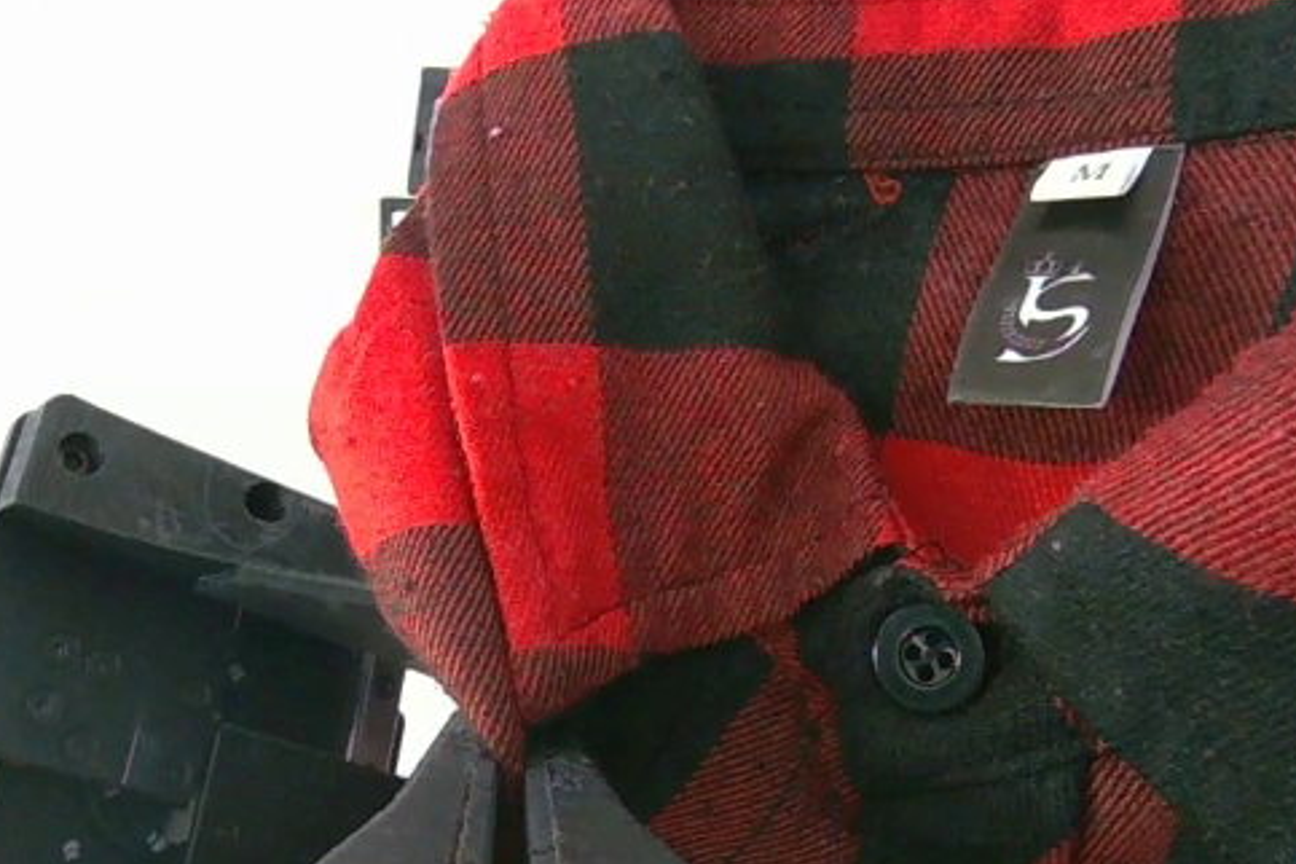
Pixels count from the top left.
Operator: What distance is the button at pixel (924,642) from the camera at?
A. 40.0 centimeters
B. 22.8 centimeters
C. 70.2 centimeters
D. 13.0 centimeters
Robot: D
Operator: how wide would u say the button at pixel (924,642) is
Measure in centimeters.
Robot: 1.2 centimeters
